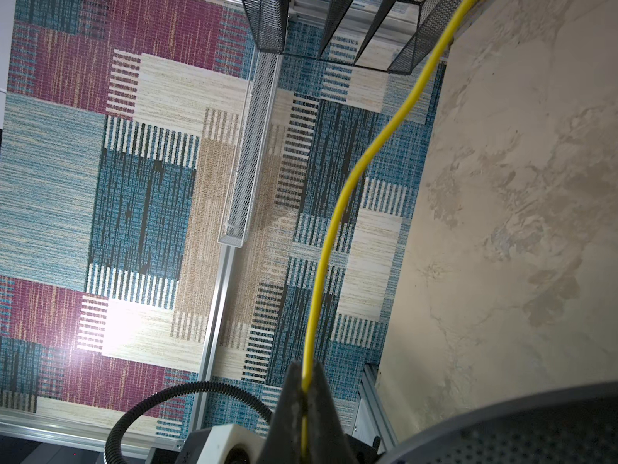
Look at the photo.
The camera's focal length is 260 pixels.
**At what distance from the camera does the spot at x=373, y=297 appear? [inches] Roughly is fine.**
26 in.

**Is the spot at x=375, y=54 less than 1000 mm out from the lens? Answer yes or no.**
Yes.

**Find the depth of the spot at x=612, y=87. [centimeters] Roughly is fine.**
23 cm.

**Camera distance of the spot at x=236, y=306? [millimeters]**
649 mm.

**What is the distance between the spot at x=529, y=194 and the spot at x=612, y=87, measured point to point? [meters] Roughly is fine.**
0.10 m.

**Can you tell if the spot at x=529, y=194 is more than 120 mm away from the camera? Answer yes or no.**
Yes.

